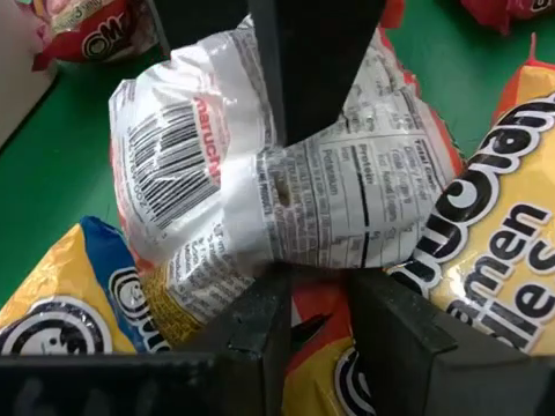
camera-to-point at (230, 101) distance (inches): 3
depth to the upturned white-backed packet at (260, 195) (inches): 3
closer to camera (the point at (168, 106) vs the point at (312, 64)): point at (312, 64)
